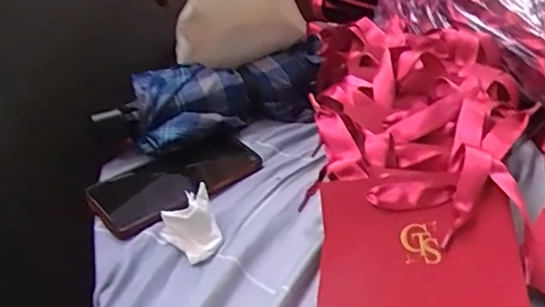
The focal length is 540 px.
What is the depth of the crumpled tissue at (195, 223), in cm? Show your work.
Endpoints: (161, 235), (209, 197)
Actual span ≈ 5.3 cm
Span in the image = √((209 − 161)² + (235 − 197)²) = 61 px
Distance from the camera = focal length × actual span ÷ span in the image = 540 × 5.3 ÷ 61 = 46.9 cm
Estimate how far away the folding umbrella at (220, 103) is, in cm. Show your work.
Endpoints: (90, 116), (318, 67)
Actual span ≈ 26.0 cm
Span in the image = √((318 − 90)² + (116 − 67)²) = 233 px
Distance from the camera = focal length × actual span ÷ span in the image = 540 × 26.0 ÷ 233 = 60.3 cm
